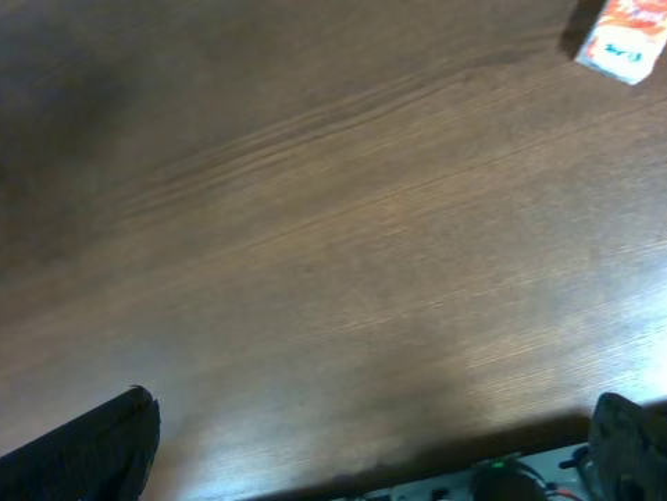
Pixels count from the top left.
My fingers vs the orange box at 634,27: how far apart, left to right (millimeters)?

196 right

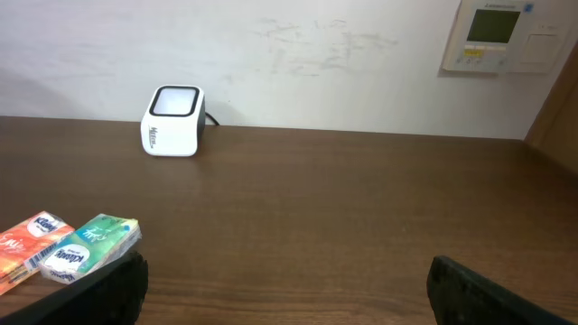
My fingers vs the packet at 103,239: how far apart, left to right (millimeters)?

182 left

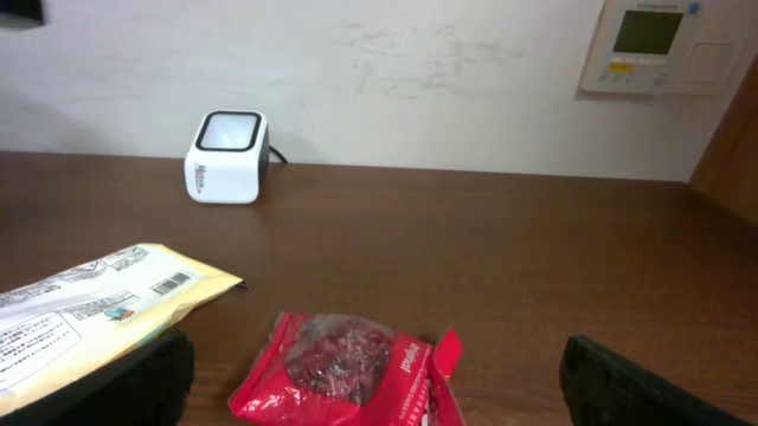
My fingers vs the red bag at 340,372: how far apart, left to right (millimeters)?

23 left

